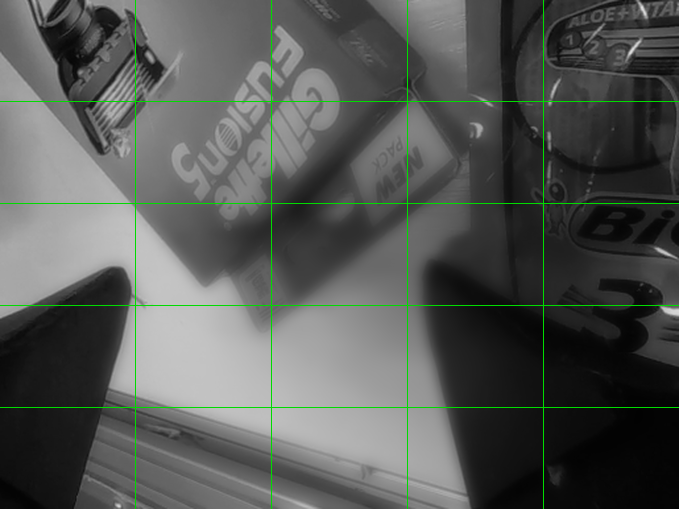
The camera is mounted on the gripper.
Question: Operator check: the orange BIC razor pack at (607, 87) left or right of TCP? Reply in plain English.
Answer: My answer: right.

